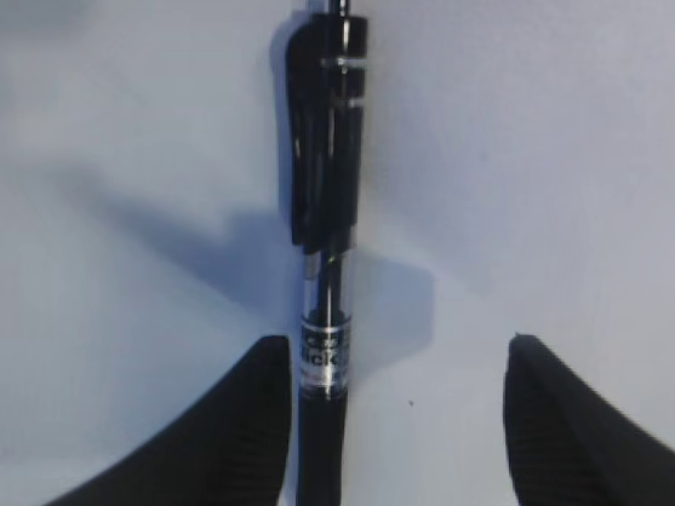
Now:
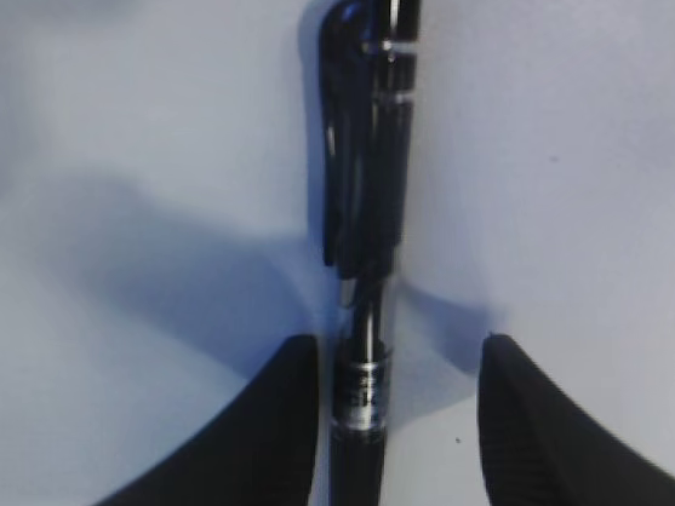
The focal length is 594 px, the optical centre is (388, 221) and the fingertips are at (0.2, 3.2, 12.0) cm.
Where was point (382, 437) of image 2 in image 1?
[343, 393]
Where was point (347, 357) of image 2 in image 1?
[310, 322]
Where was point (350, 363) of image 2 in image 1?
[313, 327]
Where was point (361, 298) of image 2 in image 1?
[324, 270]
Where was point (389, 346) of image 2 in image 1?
[348, 313]
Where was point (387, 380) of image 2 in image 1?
[346, 343]
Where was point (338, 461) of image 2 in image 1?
[304, 417]
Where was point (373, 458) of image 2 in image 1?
[335, 412]
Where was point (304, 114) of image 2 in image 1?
[275, 117]
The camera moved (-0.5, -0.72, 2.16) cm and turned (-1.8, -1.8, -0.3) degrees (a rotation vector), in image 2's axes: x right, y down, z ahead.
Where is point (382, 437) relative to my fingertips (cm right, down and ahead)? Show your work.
Same point in image 1: (343, 393)
Lens distortion: small
Corrected for the turn = (343, 393) rotated by (1.8, 1.8, 0.3) degrees = (361, 372)
Disparity in y = 372 − 437 = -65 px
Pixels from centre = 372 − 221 = 151 px
Depth = (focal length × move down − pixels from centre × move ahead) / disparity = (594 × (-0.72) − 151 × 2.16) / (-65) = (-427.68 − 326.16) / (-65) = -753.84 / (-65) = 11.6 cm
Right of the camera = (x − centre x) × depth / focal length = (382 − 388) × 11.6 / 594 = -0.1 cm
Down from the camera = (y − centre y) × depth / focal length = (437 − 221) × 11.6 / 594 = 4.2 cm
Offset = (right, down, depth) − fingertips = (-0.1, 4.2, 11.6) − (0.2, 3.2, 12.0) = (-0.3, 1.0, -0.4) cm
Is that point where the fingertips would close? yes
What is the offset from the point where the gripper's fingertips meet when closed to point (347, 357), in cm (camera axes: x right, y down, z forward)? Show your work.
Same point in image 1: (310, 322)
Lens distortion: small
Corrected for the turn = (310, 322) rotated by (1.8, 1.8, 0.3) degrees = (329, 302)
Disparity in y = 302 − 357 = -55 px
Pixels from centre = 302 − 221 = 81 px
Depth = (focal length × move down − pixels from centre × move ahead) / disparity = (594 × (-0.72) − 81 × 2.16) / (-55) = (-427.68 − 174.96) / (-55) = -602.64 / (-55) = 11.0 cm
Right of the camera = (x − centre x) × depth / focal length = (347 − 388) × 11.0 / 594 = -0.8 cm
Down from the camera = (y − centre y) × depth / focal length = (357 − 221) × 11.0 / 594 = 2.5 cm
Offset = (right, down, depth) − fingertips = (-0.8, 2.5, 11.0) − (0.2, 3.2, 12.0) = (-1.0, -0.7, -1.0) cm
Is that point where the fingertips would close? yes
